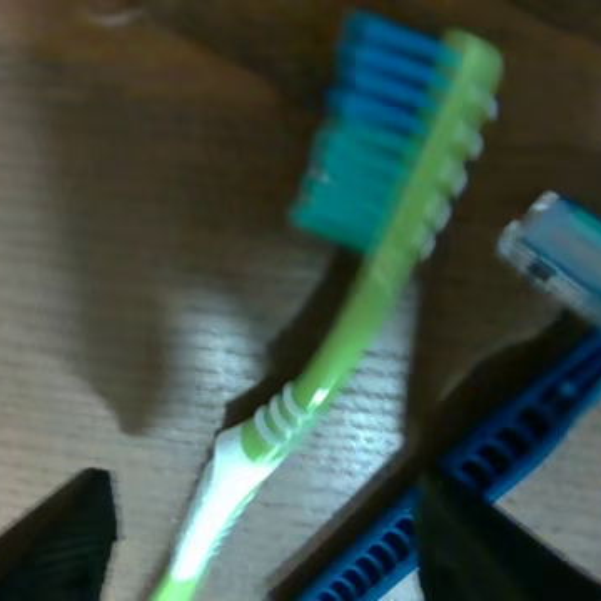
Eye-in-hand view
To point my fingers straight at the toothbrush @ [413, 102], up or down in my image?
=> up
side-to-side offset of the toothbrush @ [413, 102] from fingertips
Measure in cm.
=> right 2.2
